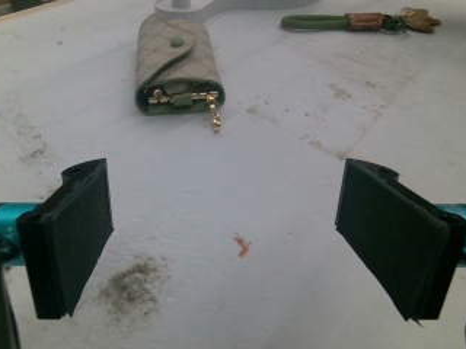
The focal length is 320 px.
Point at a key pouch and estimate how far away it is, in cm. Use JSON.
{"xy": [179, 89], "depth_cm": 21.6}
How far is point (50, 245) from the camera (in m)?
0.069
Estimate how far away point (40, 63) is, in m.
0.277
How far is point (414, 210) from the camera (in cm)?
7.4
